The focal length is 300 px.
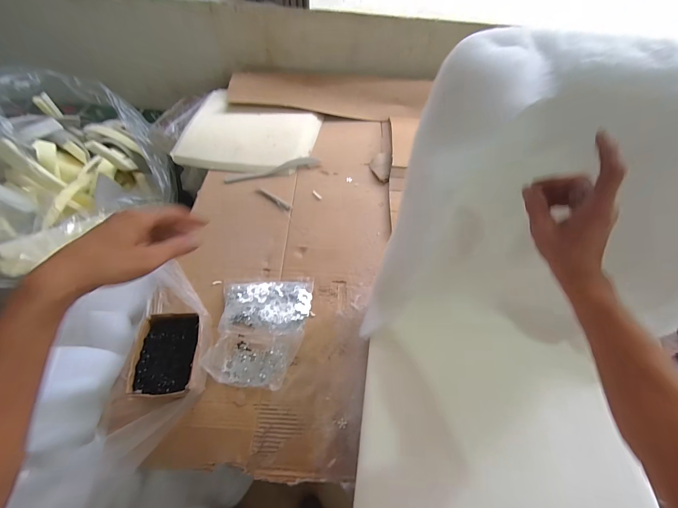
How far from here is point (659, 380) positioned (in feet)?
0.936

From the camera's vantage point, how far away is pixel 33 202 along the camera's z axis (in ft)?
3.059

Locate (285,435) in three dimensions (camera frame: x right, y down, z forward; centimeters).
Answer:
(-9.9, 33.9, 55.6)

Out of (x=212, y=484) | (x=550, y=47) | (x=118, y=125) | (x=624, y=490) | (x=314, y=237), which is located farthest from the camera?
(x=118, y=125)

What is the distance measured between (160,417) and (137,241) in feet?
1.376

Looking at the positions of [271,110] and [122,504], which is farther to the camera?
[271,110]

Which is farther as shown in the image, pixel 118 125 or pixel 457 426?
pixel 118 125

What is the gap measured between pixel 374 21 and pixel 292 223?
825 millimetres

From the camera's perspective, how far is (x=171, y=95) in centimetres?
136.0

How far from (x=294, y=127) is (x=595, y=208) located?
35.23 inches

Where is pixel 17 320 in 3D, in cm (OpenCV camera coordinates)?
(-25.7, 5.3, 23.9)

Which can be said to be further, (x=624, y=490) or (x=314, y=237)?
(x=314, y=237)

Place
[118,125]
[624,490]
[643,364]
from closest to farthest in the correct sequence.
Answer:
1. [643,364]
2. [624,490]
3. [118,125]

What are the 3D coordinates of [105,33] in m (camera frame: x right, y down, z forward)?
(-0.954, -0.905, 1.221)

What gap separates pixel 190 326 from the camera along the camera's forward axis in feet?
1.984

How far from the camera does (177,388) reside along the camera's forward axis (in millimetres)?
543

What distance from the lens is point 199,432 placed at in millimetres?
554

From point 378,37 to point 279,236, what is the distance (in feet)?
2.834

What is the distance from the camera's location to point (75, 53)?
46.96 inches

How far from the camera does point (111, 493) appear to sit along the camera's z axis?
549mm

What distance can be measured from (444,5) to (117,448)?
1.640 m

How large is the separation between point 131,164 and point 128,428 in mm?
906

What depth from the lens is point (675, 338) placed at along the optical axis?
26.02 inches
